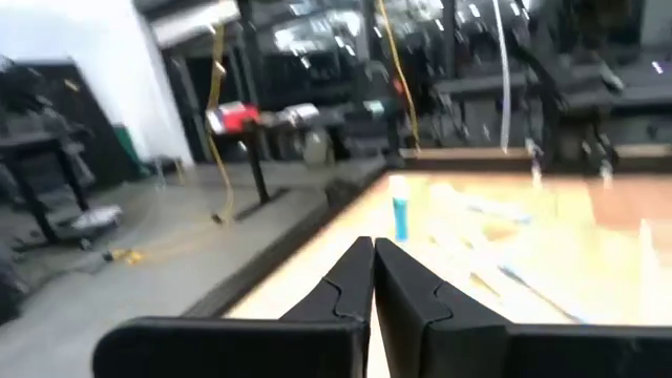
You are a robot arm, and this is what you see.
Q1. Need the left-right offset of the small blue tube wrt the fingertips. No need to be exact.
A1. Approximately 77 mm to the right.

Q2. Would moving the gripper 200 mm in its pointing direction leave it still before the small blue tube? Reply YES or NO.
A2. YES

